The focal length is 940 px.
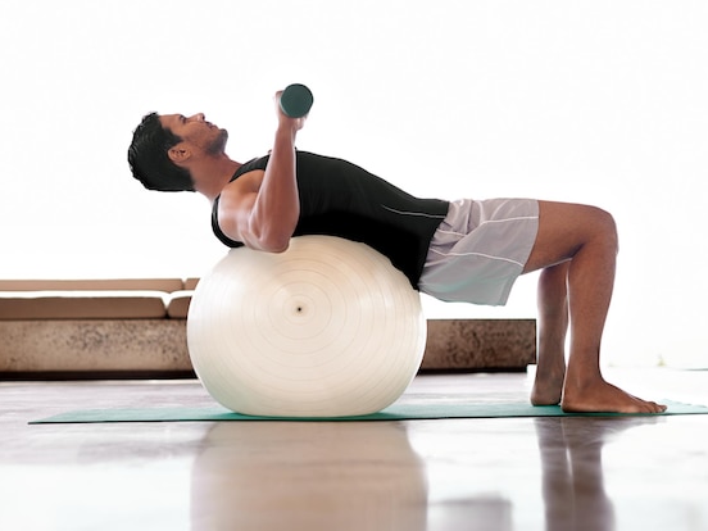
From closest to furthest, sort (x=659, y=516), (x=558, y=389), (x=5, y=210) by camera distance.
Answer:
1. (x=659, y=516)
2. (x=558, y=389)
3. (x=5, y=210)

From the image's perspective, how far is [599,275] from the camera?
7.49ft

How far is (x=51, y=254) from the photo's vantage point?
5.70 m

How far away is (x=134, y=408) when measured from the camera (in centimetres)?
259

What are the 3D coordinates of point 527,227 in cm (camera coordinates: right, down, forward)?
(42, -9, 229)

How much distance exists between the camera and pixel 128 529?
102 cm

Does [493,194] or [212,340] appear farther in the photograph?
[493,194]

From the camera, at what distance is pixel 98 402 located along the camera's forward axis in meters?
2.90

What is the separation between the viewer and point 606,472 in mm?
1373

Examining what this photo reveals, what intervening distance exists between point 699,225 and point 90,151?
154 inches

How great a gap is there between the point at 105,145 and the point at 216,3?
1158 mm

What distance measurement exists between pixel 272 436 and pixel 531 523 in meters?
0.91

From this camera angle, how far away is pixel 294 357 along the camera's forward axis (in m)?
2.13

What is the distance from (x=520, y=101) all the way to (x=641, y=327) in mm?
1661

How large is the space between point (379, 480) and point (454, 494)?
6.1 inches

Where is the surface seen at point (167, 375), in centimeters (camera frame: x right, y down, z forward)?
(-89, 52, 447)

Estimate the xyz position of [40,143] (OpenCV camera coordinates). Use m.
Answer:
(-1.94, -0.76, 5.80)

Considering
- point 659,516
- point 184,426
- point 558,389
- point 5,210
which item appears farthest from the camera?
point 5,210

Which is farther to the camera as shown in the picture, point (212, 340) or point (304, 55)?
point (304, 55)

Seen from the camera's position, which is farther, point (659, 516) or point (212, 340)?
point (212, 340)

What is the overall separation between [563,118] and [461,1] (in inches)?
40.5

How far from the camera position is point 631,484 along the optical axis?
1270 mm

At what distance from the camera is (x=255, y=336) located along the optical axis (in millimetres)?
2137
